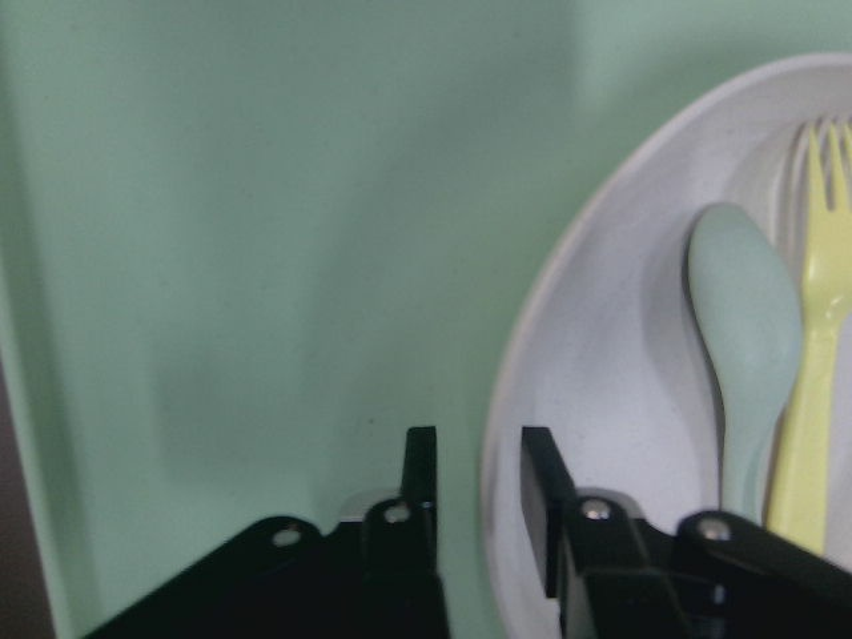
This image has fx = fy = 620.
- Quick sanity check: is the fork located at [796, 511] closer than 20cm to the end effector tips?
= Yes.
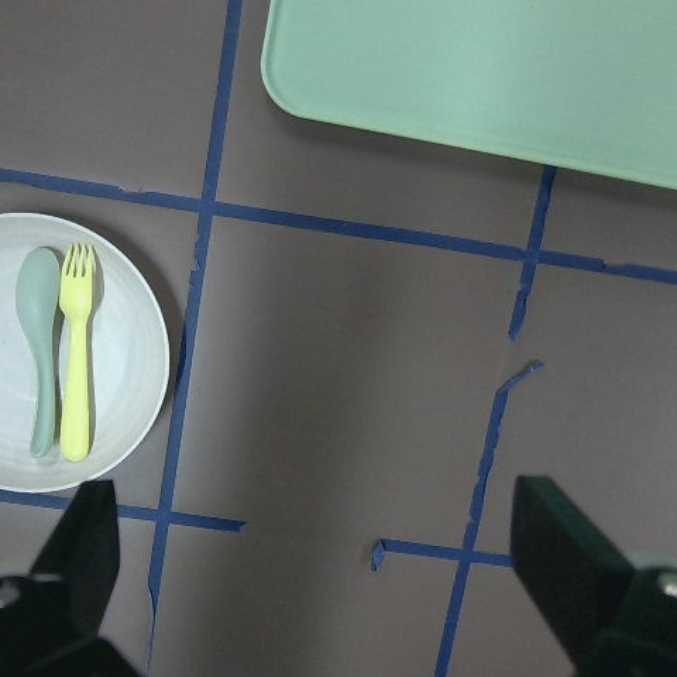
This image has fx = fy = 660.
- Quick sanity check: is the fork located at [76, 278] closer than 27cm to the end effector tips?
= No.
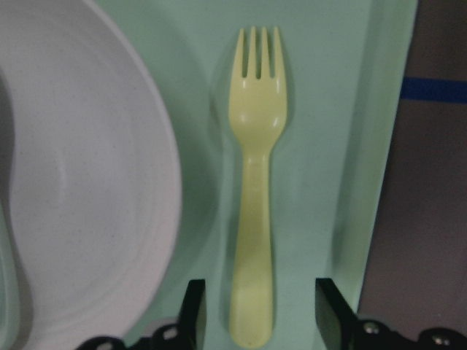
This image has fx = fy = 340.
- Quick sanity check: is the fork located at [258, 94] closer than 20cm to the end effector tips?
= Yes.
